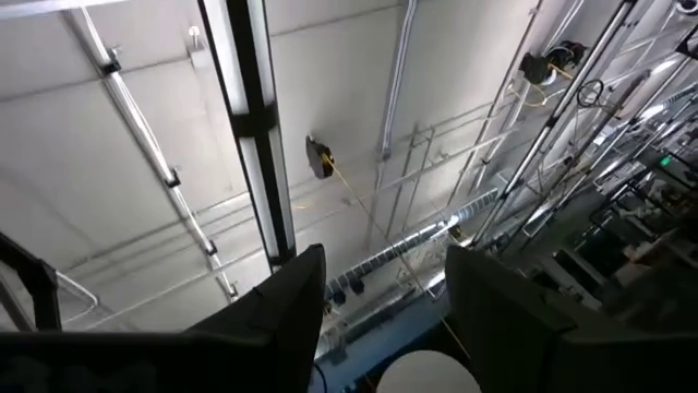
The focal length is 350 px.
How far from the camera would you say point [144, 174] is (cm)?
237
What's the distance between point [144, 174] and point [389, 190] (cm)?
264
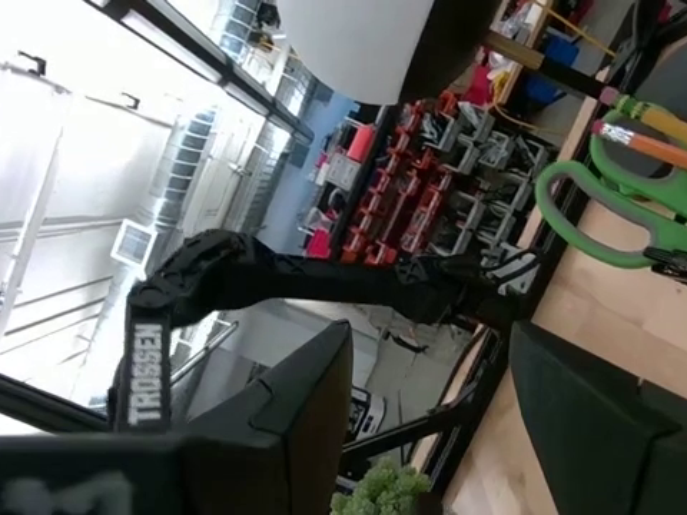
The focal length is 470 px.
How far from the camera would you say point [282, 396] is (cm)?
7
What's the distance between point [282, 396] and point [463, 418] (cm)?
57
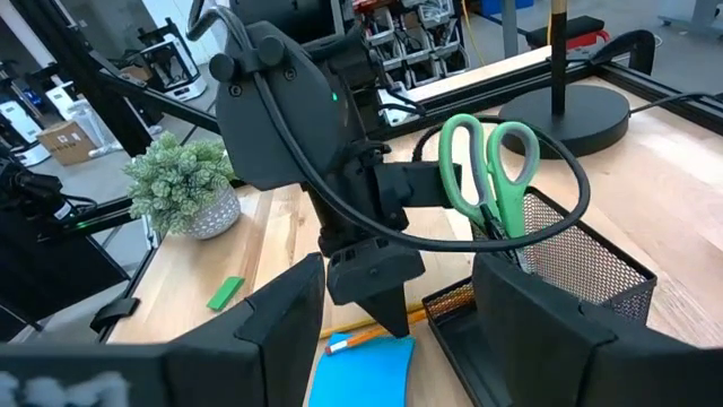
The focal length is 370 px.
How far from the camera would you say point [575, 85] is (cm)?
51
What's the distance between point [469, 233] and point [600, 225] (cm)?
12
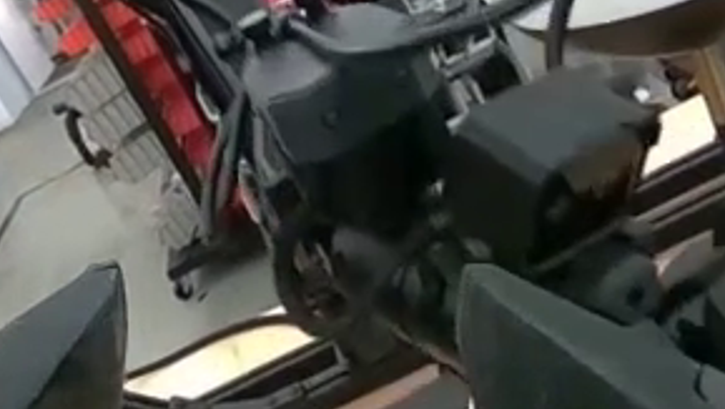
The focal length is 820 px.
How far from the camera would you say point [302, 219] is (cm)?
30
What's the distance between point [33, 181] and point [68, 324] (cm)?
541
